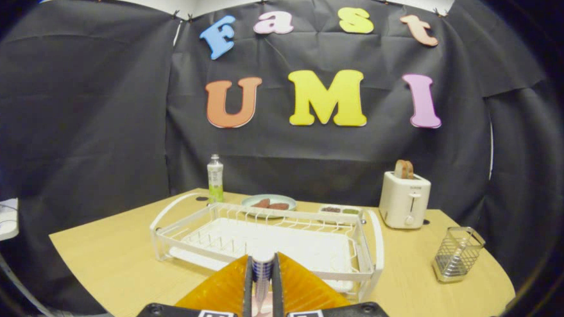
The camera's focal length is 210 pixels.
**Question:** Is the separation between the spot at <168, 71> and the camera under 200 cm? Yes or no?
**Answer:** yes

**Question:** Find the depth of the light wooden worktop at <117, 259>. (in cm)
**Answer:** The camera is 28.2 cm from the light wooden worktop at <117, 259>.

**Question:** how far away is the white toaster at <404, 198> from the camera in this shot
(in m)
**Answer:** Roughly 0.517 m from the viewpoint.

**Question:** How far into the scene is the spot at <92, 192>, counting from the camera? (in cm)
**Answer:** It's roughly 61.2 cm from the lens.

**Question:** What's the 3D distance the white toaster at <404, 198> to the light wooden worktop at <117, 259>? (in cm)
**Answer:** 76.2 cm or so.

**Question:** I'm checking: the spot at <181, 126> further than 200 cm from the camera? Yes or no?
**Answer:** no

